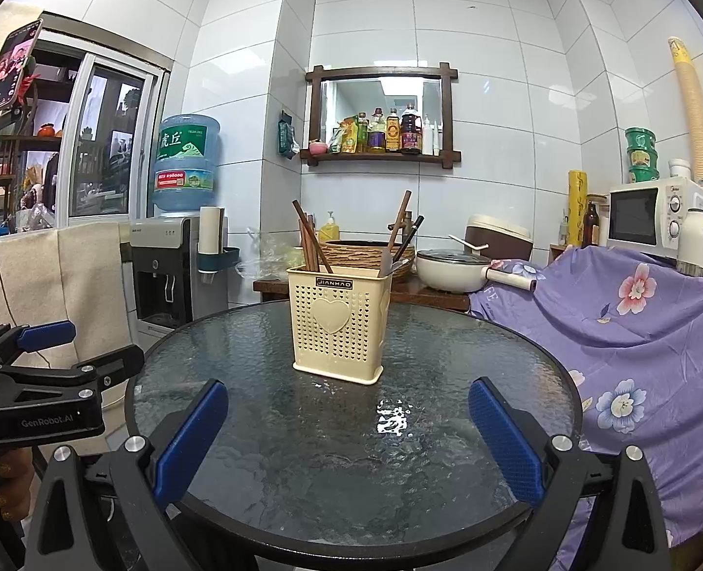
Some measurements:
[INFO] 3D dist the spot at pixel (469, 353) to the spot at pixel (535, 241) (centimeters): 107
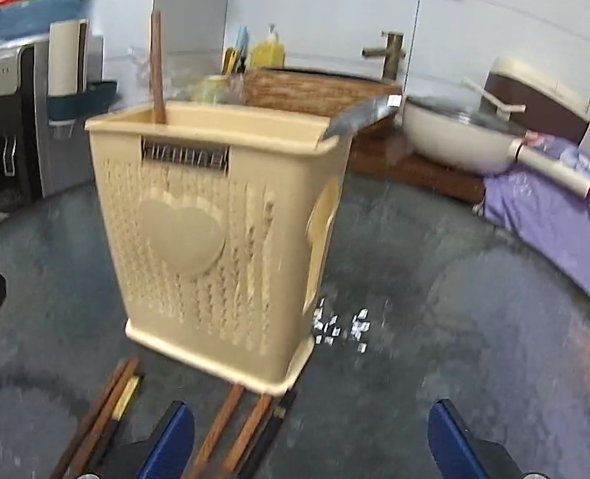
[INFO] 3D dist the spot at pixel (329, 379) to the spot at pixel (299, 361) (centimeters): 2
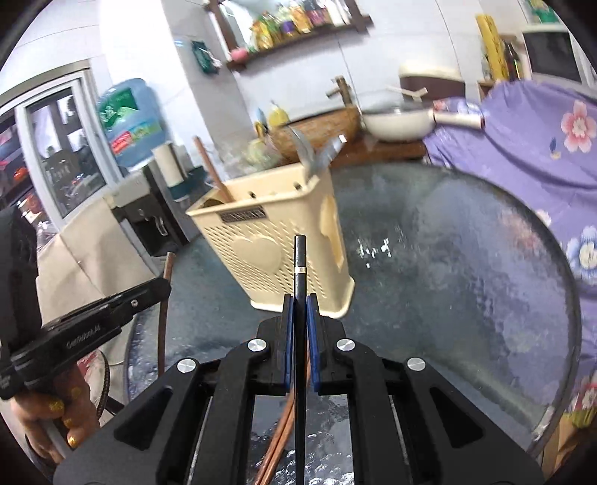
[INFO] 3D dist the spot at pixel (240, 332) to the spot at pixel (209, 303) (centimeters): 10
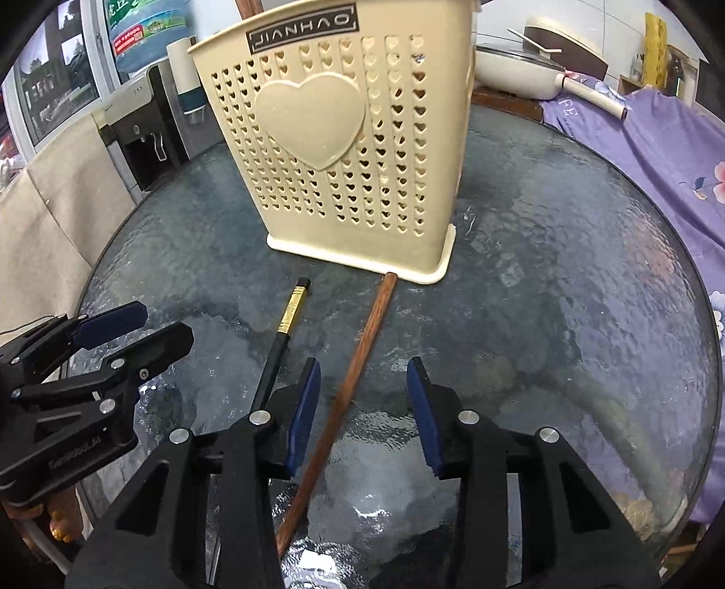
[INFO] 3D dist the spot at pixel (360, 321) to the spot at pixel (480, 146) (centimeters): 28
